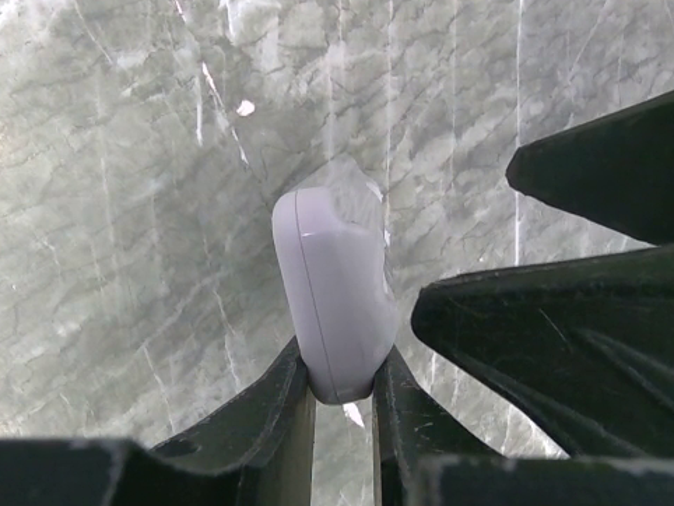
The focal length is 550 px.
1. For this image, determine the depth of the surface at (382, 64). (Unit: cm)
24.1 cm
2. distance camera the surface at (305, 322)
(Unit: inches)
4.4 in
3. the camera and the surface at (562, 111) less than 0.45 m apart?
yes
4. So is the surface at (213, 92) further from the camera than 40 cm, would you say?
no
